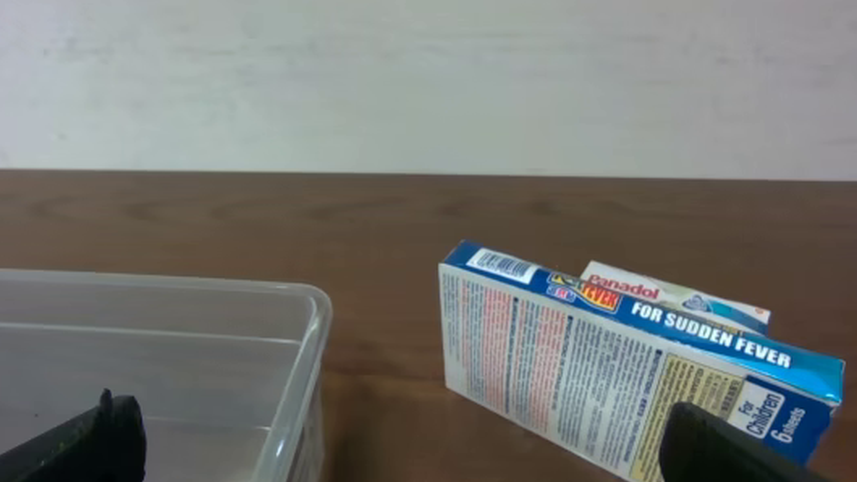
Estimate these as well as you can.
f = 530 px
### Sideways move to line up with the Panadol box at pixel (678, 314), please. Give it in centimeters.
Right by 11.8 centimeters

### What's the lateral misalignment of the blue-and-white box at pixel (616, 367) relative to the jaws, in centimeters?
Right by 9.6 centimeters

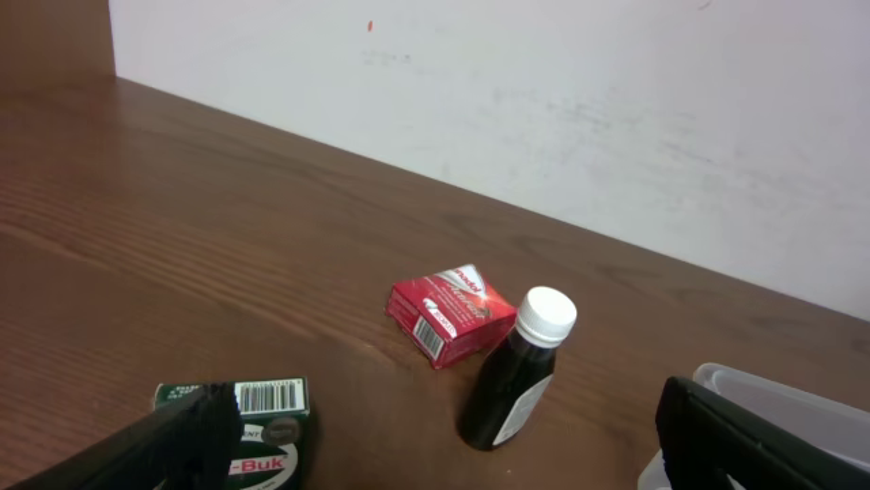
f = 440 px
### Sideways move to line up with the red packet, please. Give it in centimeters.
Right by 0.8 centimeters

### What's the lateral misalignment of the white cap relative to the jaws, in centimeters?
Right by 6.1 centimeters

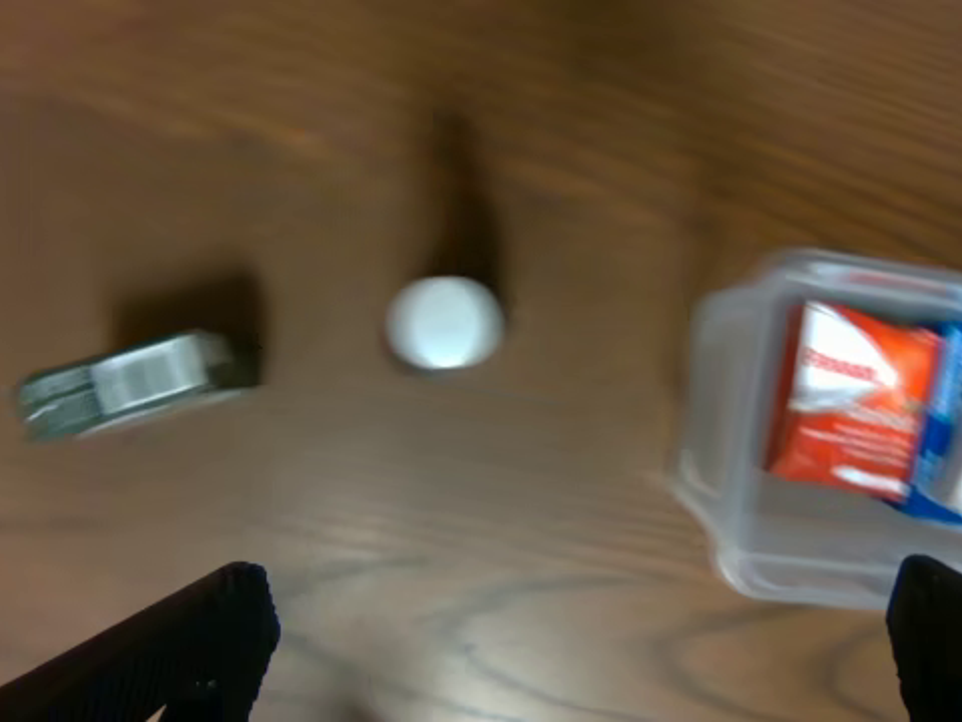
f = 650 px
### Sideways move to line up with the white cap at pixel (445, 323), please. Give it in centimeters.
Left by 4.7 centimeters

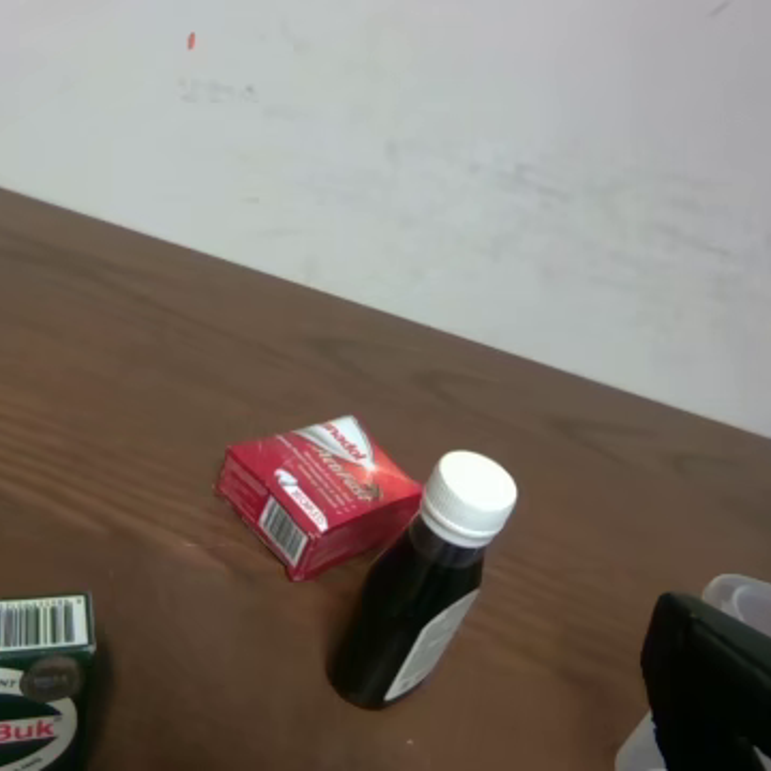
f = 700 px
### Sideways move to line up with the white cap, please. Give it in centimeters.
Right by 6.0 centimeters

